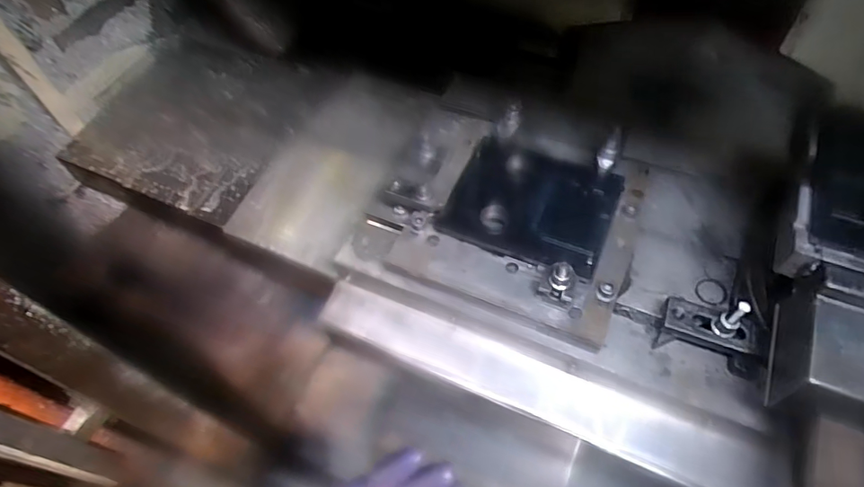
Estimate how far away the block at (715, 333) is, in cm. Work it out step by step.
Edges: (657, 323), (764, 360)
Real size ≈ 15.0 cm
Size in the image = √((764 − 657)² + (360 − 323)²) = 113 px
Focal length ≈ 520 px
Depth = focal length × real size ÷ size in the image = 520 × 15.0 ÷ 113 = 69.0 cm
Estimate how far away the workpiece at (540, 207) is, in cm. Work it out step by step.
Edges: (455, 184), (608, 230)
Real size ≈ 25.7 cm
Size in the image = √((608 − 455)² + (230 − 184)²) = 160 px
Depth = focal length × real size ÷ size in the image = 520 × 25.7 ÷ 160 = 83.5 cm
